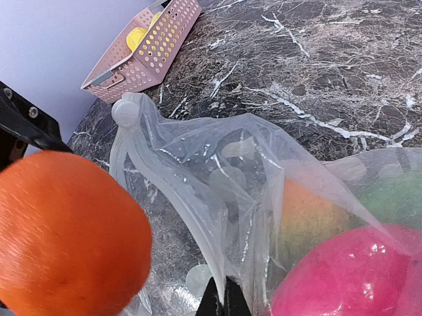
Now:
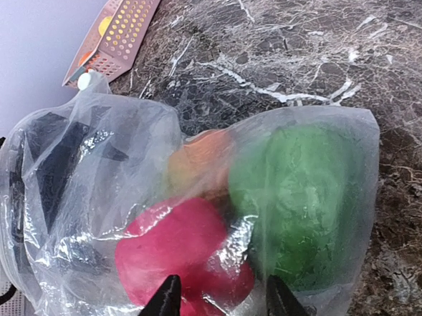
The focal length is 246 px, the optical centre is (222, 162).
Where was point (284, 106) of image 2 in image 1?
[347, 142]
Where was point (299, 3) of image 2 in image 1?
[354, 45]
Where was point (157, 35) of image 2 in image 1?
[193, 54]
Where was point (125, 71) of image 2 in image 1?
[153, 85]
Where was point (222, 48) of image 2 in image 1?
[275, 77]
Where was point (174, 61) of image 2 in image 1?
[216, 82]
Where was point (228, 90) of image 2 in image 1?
[285, 119]
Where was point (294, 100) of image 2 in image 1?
[358, 137]
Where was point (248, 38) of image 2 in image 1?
[305, 72]
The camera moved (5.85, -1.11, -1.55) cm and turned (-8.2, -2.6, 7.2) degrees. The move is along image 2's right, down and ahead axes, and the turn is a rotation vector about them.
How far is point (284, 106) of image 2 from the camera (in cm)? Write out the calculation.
In image 1: (347, 142)
Lens distortion: too large to triangulate
Estimated depth ≈ 19.3 cm
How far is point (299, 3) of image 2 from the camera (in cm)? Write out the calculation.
In image 1: (354, 45)
Lens distortion: too large to triangulate
Estimated depth ≈ 21.7 cm
